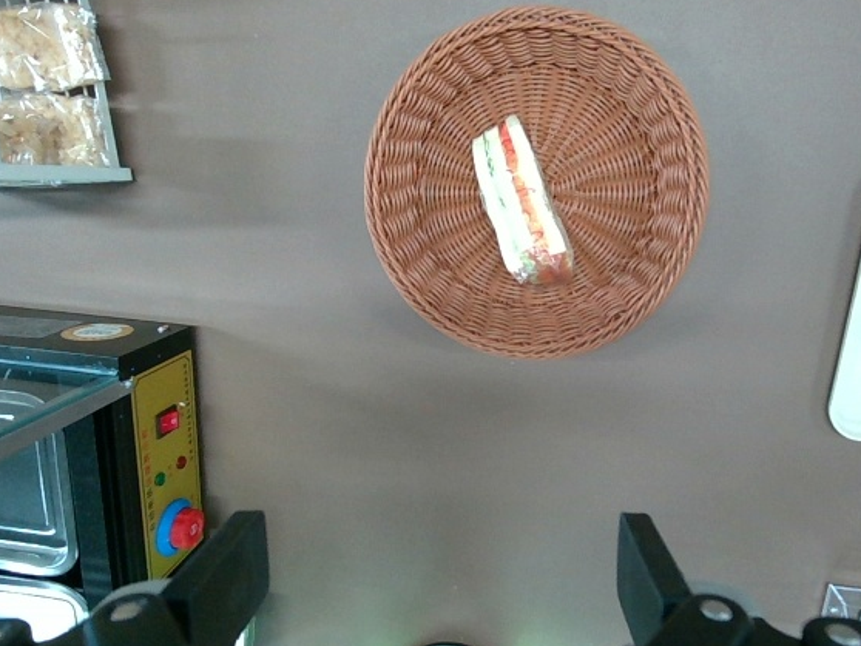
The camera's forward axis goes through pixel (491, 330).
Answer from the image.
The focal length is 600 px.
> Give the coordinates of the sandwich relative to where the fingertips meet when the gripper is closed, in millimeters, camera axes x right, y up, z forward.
[36, 152, 308]
